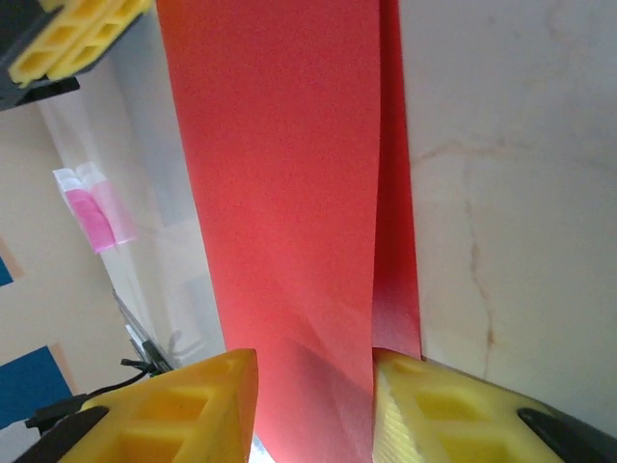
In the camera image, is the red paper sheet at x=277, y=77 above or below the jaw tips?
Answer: Above.
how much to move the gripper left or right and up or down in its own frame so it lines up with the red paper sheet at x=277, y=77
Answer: Left 0.3 inches and up 2.5 inches.
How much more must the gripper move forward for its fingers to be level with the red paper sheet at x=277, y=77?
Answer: 1.1 inches.
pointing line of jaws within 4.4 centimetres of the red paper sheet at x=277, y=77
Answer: No.
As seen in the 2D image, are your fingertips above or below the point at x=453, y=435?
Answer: Above.
